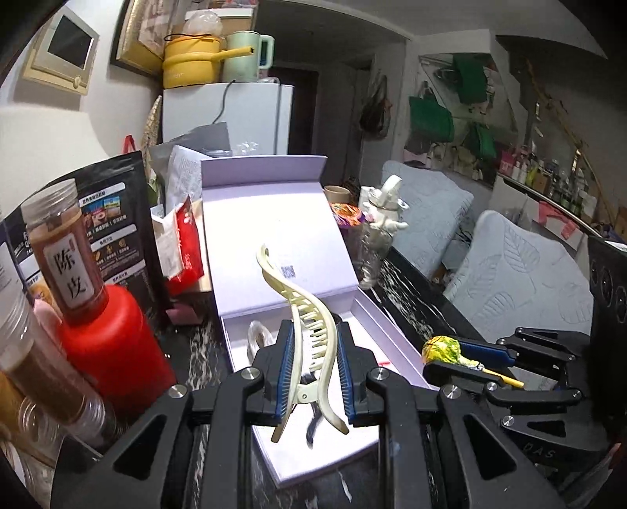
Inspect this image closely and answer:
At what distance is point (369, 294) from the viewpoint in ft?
1.521

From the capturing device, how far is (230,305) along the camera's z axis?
1.011 feet

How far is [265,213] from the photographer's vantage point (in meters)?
0.381

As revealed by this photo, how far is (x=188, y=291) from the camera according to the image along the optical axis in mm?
315

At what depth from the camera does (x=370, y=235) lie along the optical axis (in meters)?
0.473

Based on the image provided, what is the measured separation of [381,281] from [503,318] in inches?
12.49

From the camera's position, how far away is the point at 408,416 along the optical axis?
5.6cm

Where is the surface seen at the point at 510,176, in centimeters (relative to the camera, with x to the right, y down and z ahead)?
(136.7, -60.9, 114.9)

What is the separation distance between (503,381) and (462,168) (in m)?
2.526

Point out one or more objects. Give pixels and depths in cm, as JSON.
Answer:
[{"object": "open lilac box", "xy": [392, 333], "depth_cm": 32.3}, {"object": "red canister", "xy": [114, 352], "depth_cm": 14.5}]

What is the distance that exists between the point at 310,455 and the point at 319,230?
0.334 meters

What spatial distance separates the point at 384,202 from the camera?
0.537m

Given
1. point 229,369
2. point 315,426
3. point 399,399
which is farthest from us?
point 229,369

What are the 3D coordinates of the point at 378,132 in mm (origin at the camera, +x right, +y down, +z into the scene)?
(598, -1196, 1884)

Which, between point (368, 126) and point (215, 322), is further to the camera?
point (368, 126)

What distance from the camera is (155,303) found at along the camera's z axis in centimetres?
28.6

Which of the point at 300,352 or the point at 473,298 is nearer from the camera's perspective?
the point at 300,352

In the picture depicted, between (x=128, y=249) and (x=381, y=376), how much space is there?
0.973ft
